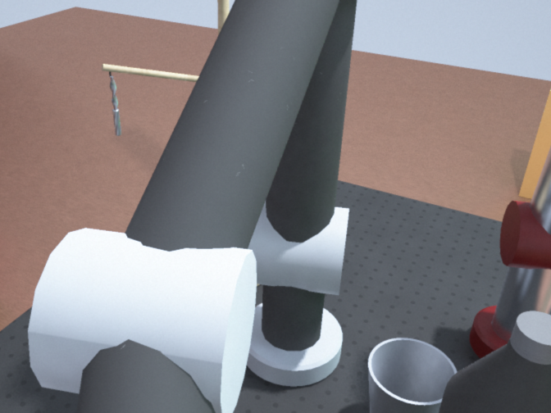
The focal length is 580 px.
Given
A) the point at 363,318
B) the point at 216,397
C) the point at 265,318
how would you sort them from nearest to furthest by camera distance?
the point at 216,397, the point at 265,318, the point at 363,318

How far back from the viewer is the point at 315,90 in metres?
0.533

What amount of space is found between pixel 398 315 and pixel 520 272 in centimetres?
19.0

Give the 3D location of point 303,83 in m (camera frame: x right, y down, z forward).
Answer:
(0.020, -0.088, 0.414)

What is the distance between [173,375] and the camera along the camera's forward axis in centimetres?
29.2

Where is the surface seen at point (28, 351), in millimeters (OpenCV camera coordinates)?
(-321, 189, 734)

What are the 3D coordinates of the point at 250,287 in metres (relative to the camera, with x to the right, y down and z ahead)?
(-0.016, 0.050, 0.358)

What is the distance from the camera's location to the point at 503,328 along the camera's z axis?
2.425 ft

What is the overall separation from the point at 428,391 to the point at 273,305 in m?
0.198

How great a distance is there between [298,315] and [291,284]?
52mm

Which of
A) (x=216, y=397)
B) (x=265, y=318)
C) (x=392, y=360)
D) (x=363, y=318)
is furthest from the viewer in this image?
(x=363, y=318)

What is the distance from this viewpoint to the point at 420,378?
0.661 m

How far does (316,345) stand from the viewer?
28.37 inches

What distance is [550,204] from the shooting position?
633 millimetres

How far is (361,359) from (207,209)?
478 millimetres

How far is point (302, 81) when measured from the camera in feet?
1.352

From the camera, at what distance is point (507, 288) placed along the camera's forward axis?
28.32 inches

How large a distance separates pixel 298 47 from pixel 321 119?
0.150 m

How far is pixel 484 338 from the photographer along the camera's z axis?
2.449 ft

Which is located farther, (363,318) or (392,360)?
(363,318)

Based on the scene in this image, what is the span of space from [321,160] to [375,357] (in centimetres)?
23.0

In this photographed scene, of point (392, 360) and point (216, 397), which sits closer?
point (216, 397)
